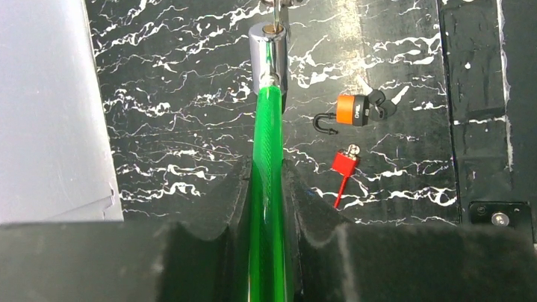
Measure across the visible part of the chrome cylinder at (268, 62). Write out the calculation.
Actual size ~ 3.4 cm
Endpoints: (267, 22), (270, 85)
Size in the image = sqrt((270 - 267)**2 + (85 - 22)**2) = 63 px
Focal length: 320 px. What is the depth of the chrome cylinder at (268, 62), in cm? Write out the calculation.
Distance = focal length * actual size / size in the image = 320 * 3.4 / 63 = 17.3 cm
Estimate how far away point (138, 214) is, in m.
0.746
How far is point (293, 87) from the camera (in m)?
0.541
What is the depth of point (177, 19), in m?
0.625
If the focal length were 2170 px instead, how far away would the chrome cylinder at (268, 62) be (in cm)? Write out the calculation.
Distance = focal length * actual size / size in the image = 2170 * 3.4 / 63 = 117.1 cm
